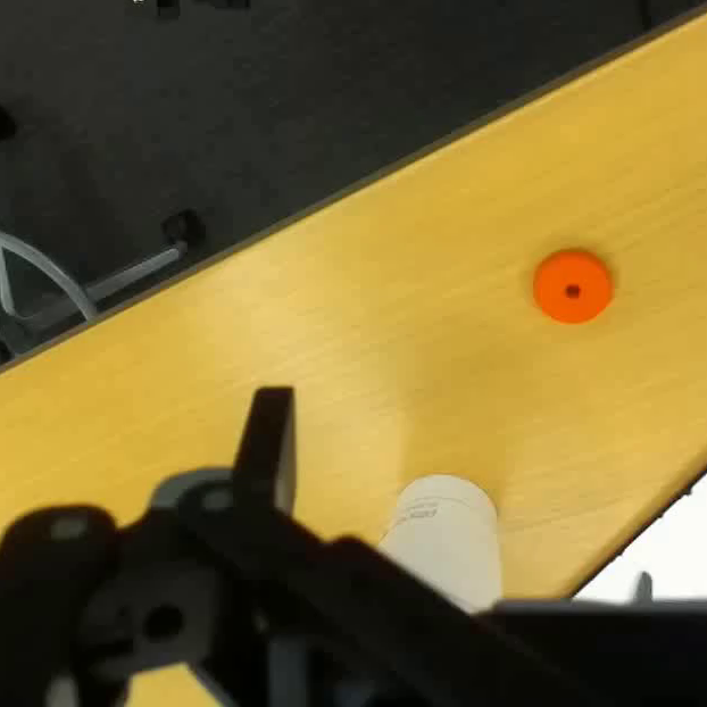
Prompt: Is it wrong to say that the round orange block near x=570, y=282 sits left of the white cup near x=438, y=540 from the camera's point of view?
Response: yes

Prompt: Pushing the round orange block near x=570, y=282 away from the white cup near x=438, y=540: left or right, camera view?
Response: right

